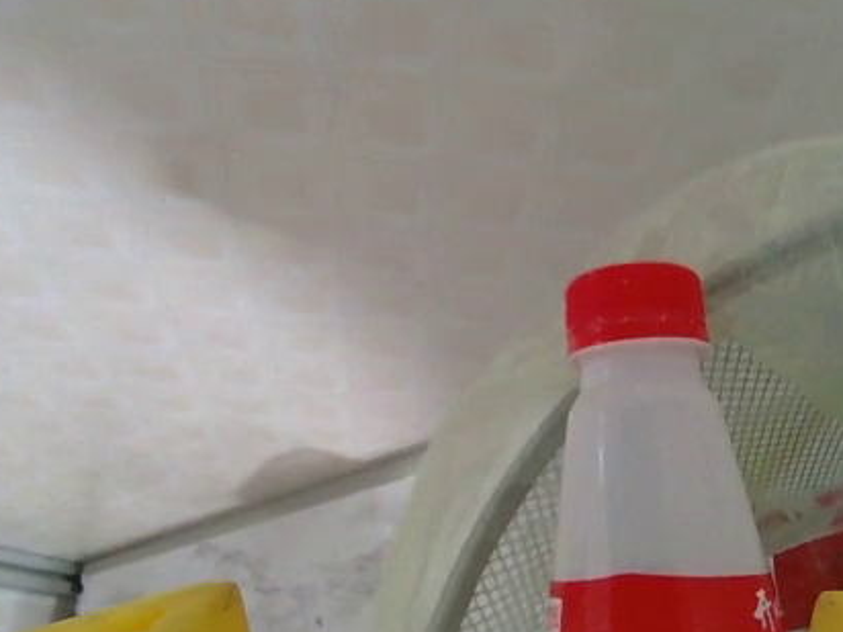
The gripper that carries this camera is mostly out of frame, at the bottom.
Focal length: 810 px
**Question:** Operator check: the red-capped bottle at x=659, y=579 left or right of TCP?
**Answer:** right

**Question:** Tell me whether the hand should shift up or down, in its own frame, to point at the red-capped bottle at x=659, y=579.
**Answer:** Down

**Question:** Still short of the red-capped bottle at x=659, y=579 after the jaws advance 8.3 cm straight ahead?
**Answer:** No

